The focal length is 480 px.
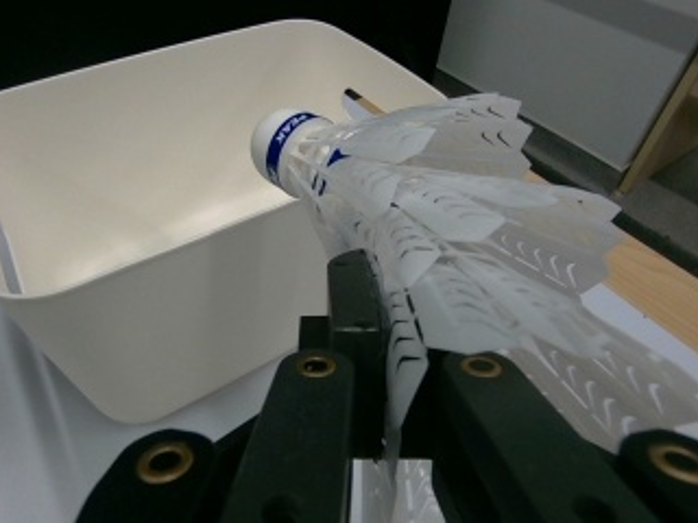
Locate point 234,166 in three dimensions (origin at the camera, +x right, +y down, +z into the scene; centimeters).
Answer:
(-10.0, -8.2, 40.9)

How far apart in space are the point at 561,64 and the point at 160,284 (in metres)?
1.49

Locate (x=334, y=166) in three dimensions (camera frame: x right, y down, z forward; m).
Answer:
(-0.004, -0.028, 0.141)

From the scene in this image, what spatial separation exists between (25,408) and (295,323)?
183 millimetres

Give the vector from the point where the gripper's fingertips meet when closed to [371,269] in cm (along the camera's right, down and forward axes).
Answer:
(0.0, -0.5, -1.0)

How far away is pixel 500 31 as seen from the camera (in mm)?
1486

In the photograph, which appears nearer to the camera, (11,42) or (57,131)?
(57,131)

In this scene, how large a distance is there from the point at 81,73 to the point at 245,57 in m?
0.11

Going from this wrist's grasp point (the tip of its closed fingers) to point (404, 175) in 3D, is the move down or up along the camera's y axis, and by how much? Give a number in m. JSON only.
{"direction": "up", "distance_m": 0.032}

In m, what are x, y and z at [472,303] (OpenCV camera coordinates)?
(0.023, 0.008, 0.091)

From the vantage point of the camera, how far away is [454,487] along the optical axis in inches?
2.61

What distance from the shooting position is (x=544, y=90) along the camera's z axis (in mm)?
1469

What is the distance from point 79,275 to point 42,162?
0.09m

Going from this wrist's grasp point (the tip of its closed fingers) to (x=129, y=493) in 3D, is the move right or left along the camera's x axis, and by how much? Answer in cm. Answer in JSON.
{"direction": "left", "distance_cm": 2.8}

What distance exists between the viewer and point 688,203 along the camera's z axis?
1.44 m

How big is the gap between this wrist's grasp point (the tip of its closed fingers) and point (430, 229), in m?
0.02

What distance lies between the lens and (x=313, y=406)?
61 millimetres

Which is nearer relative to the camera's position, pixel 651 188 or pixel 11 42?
pixel 11 42

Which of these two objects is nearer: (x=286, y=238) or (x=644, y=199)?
(x=286, y=238)

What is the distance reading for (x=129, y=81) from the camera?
1.033 feet

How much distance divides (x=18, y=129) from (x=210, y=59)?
135 mm

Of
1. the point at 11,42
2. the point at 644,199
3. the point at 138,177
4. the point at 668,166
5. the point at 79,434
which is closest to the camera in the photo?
the point at 79,434

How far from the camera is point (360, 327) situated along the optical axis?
7.8cm

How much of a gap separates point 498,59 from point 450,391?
1681mm

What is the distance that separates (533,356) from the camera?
0.10 metres

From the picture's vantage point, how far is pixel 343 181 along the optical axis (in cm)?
13.8

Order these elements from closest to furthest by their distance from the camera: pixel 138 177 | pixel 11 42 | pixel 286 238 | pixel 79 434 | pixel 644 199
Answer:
pixel 286 238 < pixel 79 434 < pixel 138 177 < pixel 11 42 < pixel 644 199
